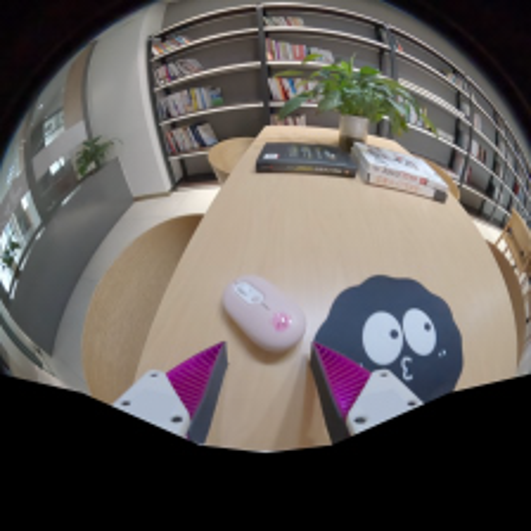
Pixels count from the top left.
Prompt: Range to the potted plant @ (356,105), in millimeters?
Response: 399

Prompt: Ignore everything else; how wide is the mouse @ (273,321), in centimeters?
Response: 5.9

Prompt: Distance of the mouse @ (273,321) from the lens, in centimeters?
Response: 19.0

